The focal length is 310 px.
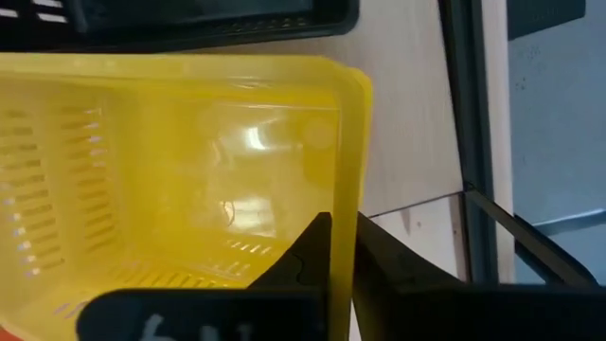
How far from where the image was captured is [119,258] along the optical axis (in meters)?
0.16

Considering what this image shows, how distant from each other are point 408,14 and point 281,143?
112 mm

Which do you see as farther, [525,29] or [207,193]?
[525,29]

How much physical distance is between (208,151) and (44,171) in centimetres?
7.1

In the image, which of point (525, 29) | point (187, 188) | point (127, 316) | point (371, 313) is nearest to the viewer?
point (127, 316)

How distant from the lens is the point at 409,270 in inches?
2.52

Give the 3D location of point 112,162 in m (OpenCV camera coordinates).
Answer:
(-0.105, -0.005, 0.163)

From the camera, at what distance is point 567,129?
1.04 metres

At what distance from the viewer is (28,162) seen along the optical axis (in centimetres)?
12.7

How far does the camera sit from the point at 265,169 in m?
0.17

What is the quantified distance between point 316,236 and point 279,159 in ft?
0.28

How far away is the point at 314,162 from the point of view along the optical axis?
16.3 centimetres

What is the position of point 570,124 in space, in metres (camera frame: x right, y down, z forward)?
(0.901, -0.159, 1.034)

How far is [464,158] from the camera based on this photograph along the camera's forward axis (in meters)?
0.22

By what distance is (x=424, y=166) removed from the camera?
0.731 feet

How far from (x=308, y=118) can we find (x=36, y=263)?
138 mm

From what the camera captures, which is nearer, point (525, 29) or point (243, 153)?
point (243, 153)

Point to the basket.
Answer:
(181, 190)
